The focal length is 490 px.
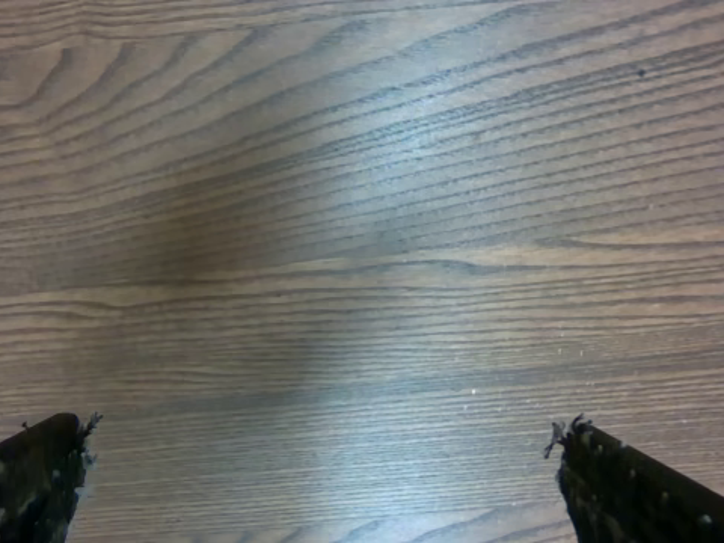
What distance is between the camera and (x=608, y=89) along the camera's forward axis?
0.26 metres

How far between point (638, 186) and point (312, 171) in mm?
174

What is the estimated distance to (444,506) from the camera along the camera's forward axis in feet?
0.99

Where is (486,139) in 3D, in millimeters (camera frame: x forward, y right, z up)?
(259, 64, 69)

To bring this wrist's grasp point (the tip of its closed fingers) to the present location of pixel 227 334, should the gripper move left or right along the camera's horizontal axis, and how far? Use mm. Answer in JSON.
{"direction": "left", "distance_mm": 68}

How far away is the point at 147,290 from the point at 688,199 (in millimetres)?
298

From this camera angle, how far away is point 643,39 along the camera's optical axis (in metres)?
0.26

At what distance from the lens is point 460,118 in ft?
0.84

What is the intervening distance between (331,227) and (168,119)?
0.328 ft

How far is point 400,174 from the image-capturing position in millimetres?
259

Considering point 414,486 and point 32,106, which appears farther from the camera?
point 414,486

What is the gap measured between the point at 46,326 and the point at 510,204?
0.863ft

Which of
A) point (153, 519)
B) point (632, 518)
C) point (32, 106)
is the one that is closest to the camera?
point (632, 518)

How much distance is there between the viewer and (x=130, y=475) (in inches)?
11.10

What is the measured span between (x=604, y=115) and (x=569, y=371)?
14.2 centimetres

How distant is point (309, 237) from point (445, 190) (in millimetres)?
76

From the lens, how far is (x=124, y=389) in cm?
27.1

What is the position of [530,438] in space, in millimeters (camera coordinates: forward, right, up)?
(297, 99, -99)

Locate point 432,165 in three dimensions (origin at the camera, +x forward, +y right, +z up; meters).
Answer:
(0.259, 0.036, 0.056)

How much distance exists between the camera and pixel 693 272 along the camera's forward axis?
0.929 feet

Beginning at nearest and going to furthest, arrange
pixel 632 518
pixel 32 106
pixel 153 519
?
pixel 632 518 → pixel 32 106 → pixel 153 519

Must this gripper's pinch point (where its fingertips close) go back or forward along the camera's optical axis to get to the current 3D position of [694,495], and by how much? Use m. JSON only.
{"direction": "back", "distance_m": 0.026}

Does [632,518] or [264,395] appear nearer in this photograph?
[632,518]

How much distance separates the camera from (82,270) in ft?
0.84

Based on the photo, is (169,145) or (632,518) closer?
(632,518)

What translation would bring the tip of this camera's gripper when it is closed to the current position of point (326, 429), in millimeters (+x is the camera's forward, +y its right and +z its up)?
(190, -14, -58)

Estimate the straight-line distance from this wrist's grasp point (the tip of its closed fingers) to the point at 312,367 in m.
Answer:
0.18
